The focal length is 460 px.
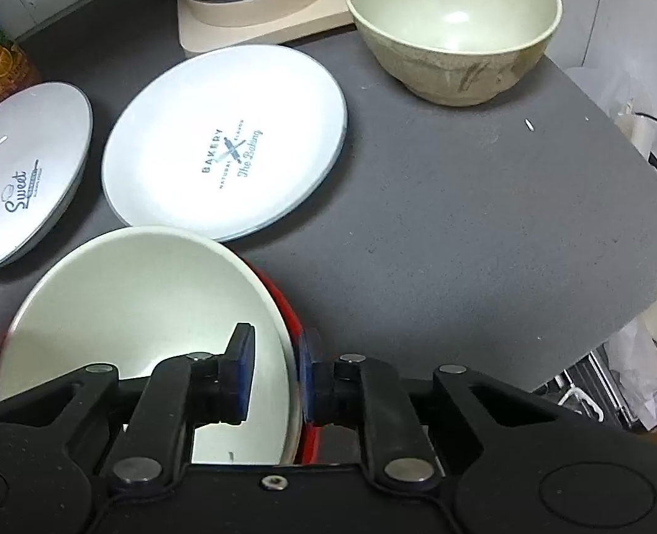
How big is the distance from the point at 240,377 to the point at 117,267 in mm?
114

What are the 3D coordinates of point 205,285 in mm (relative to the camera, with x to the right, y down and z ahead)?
(-51, 8, 186)

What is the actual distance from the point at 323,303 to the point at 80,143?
9.17 inches

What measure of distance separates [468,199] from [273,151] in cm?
13.4

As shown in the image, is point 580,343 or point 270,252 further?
point 270,252

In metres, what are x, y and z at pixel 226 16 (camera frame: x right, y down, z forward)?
(-0.080, -0.205, 0.332)

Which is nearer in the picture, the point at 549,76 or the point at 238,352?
the point at 238,352

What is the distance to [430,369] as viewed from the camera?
240 millimetres

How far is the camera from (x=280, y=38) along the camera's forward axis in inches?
13.53

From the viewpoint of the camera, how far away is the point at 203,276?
183mm

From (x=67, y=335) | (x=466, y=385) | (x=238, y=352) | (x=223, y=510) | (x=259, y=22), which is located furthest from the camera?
(x=259, y=22)

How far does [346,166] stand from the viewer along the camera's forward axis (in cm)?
29.9

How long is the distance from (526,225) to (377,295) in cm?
10.2

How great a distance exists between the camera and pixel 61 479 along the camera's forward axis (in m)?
0.05

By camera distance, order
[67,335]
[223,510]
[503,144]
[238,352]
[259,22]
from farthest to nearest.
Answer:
1. [259,22]
2. [503,144]
3. [67,335]
4. [238,352]
5. [223,510]

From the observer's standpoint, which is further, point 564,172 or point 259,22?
point 259,22

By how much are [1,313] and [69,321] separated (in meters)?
0.17

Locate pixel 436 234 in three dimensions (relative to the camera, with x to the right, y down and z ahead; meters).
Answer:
(0.065, -0.019, 0.270)

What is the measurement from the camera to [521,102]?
30.2 cm

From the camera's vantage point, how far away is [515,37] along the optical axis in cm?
29.5

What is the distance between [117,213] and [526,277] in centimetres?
25.3

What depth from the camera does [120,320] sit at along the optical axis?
0.642ft

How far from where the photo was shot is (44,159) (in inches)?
13.50
